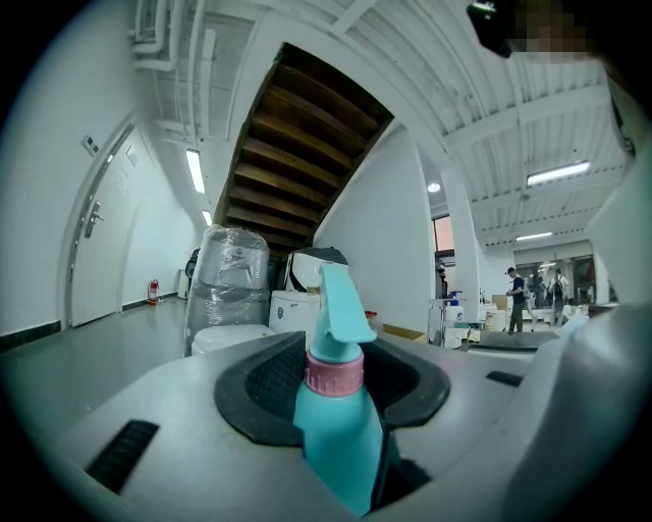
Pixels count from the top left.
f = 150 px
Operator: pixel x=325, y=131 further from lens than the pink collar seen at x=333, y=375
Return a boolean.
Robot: True
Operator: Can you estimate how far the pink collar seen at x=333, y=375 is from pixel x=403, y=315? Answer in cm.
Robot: They're about 118 centimeters apart.
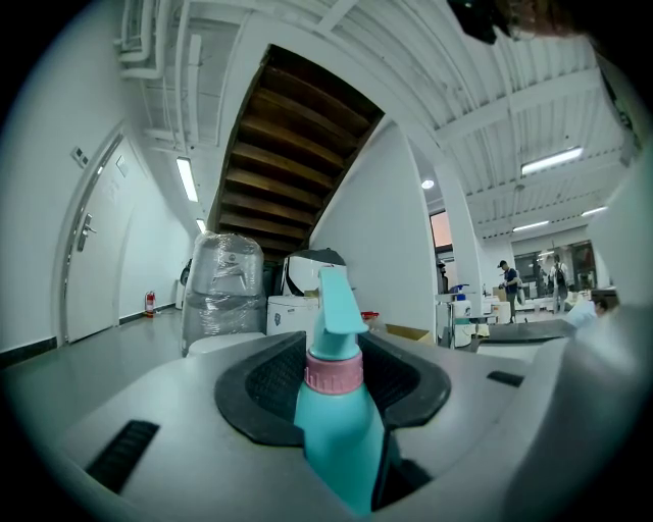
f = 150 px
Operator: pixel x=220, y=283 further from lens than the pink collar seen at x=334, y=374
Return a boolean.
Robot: True
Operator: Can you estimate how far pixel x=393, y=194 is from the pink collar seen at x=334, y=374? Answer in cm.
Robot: They're about 145 centimeters apart.
